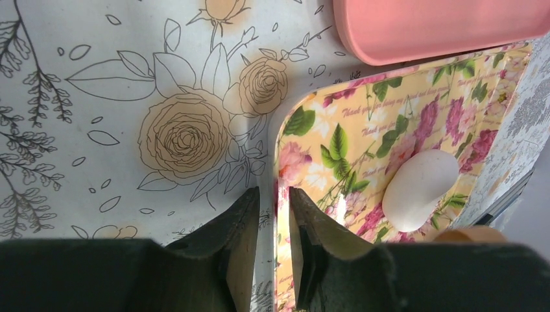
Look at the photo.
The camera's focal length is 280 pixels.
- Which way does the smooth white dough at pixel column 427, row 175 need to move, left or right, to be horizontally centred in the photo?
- left
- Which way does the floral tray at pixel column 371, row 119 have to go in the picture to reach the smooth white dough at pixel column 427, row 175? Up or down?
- down
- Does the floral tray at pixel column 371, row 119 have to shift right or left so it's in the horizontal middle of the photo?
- left
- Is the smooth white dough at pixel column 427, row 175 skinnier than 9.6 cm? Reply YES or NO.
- YES
